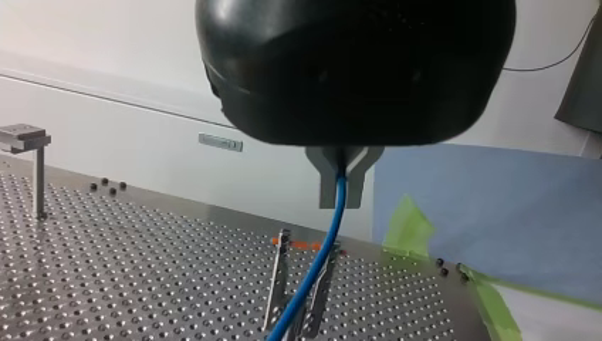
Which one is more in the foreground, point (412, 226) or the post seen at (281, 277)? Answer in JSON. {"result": "post seen at (281, 277)"}
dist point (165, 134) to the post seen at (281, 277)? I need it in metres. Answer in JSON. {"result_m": 0.975}
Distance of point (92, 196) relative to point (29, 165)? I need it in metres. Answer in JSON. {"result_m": 0.147}
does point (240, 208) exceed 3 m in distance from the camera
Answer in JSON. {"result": false}
